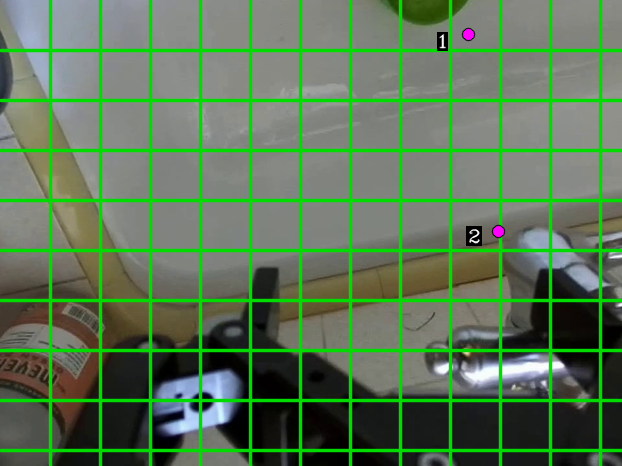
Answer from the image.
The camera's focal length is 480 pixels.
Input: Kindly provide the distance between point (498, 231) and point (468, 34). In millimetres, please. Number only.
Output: 198
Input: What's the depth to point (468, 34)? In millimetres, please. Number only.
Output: 446
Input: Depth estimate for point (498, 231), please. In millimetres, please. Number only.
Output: 378
